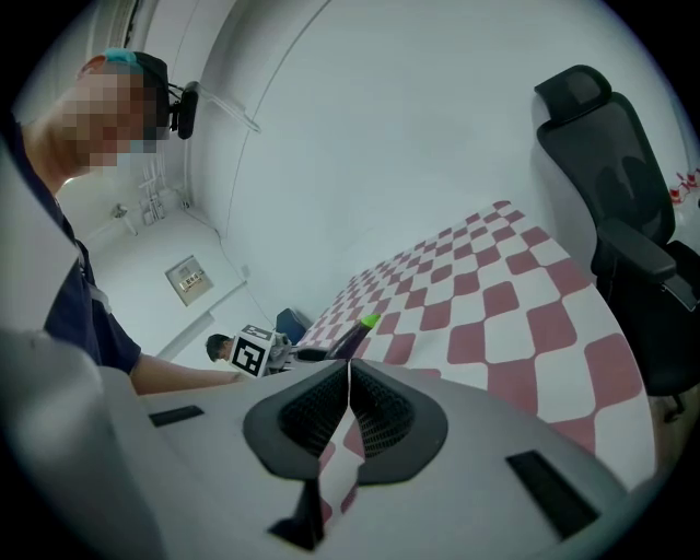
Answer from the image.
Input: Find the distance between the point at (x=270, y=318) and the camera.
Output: 2.030 meters from the camera.
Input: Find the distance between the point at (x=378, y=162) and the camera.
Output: 0.688 meters from the camera.
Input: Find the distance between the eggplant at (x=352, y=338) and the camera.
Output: 0.275 meters from the camera.
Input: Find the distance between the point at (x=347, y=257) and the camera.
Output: 1.093 meters from the camera.
